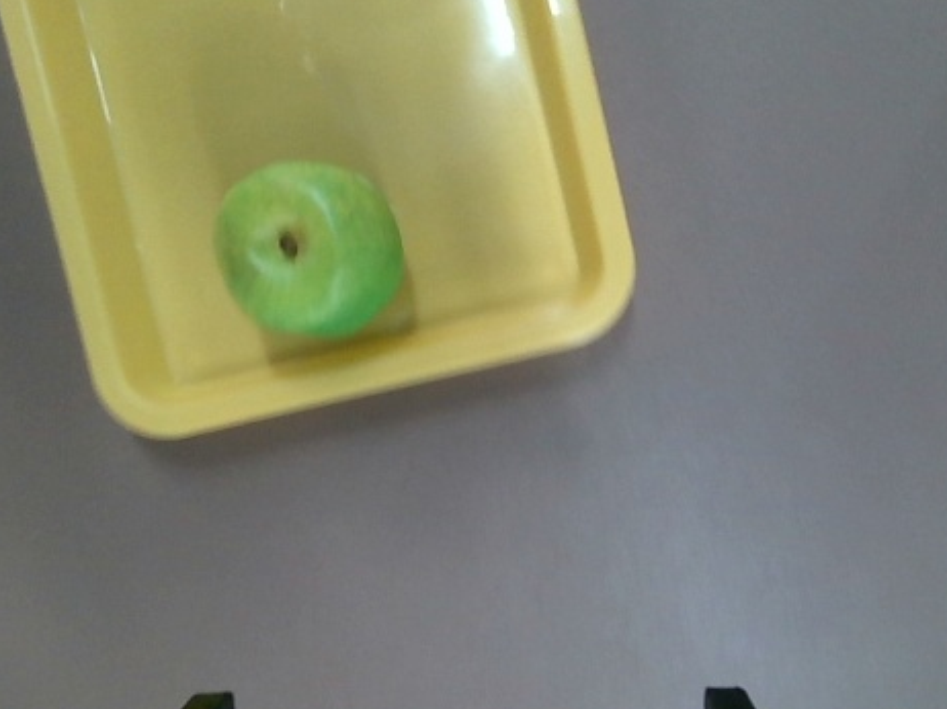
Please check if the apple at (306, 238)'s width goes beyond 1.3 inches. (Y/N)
Y
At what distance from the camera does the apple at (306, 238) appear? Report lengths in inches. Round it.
13 inches
